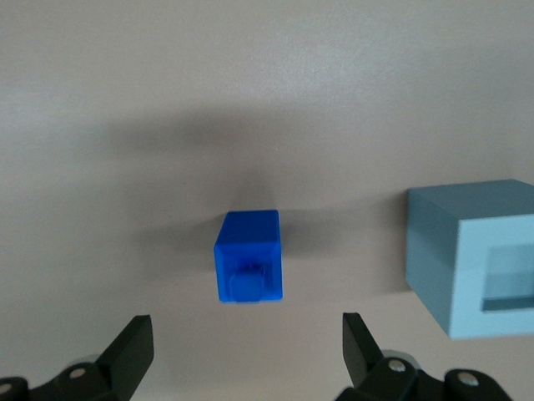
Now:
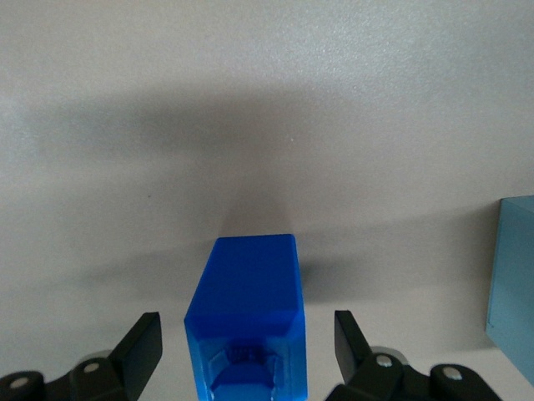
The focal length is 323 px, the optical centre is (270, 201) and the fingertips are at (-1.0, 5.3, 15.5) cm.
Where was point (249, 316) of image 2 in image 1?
[250, 244]
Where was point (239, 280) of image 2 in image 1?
[243, 230]
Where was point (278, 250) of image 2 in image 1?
[267, 217]
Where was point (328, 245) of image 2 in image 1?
[299, 217]
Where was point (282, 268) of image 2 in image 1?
[269, 225]
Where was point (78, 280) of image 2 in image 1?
[135, 239]
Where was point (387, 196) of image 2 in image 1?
[336, 185]
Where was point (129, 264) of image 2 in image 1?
[169, 229]
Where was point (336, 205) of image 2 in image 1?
[305, 191]
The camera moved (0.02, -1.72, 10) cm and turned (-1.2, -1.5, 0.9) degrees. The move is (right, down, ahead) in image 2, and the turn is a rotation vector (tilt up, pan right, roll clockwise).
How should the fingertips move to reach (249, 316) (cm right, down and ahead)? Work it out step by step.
Match in image 1: (250, 244)
Lens distortion: small
Corrected for the turn = (250, 244) rotated by (1.2, 1.5, -0.9) degrees = (259, 237)
Shift in y = 237 - 316 = -79 px
Pixels from centre = 237 - 201 = 36 px
Depth = (focal length * move down - pixels from centre * move ahead) / shift = (323 * (-1.72) - 36 * 10) / (-79) = (-555.56 - 360) / (-79) = -915.56 / (-79) = 11.6 cm
Right of the camera = (x - centre x) * depth / focal length = (249 - 270) * 11.6 / 323 = -0.8 cm
Down from the camera = (y - centre y) * depth / focal length = (316 - 201) * 11.6 / 323 = 4.1 cm
From the fingertips = (right, down, depth) - fingertips = (-0.8, 4.1, 11.6) - (-1.0, 5.3, 15.5) = (0.2, -1.2, -3.9) cm
Between the fingers? maybe
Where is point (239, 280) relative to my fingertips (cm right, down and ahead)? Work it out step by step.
Match in image 1: (243, 230)
Lens distortion: small
Corrected for the turn = (243, 230) rotated by (1.2, 1.5, -0.9) degrees = (252, 223)
Shift in y = 223 - 280 = -57 px
Pixels from centre = 223 - 201 = 22 px
Depth = (focal length * move down - pixels from centre * move ahead) / shift = (323 * (-1.72) - 22 * 10) / (-57) = (-555.56 - 220) / (-57) = -775.56 / (-57) = 13.6 cm
Right of the camera = (x - centre x) * depth / focal length = (239 - 270) * 13.6 / 323 = -1.3 cm
Down from the camera = (y - centre y) * depth / focal length = (280 - 201) * 13.6 / 323 = 3.3 cm
From the fingertips = (right, down, depth) - fingertips = (-1.3, 3.3, 13.6) - (-1.0, 5.3, 15.5) = (-0.3, -2.0, -1.9) cm
Between the fingers? no
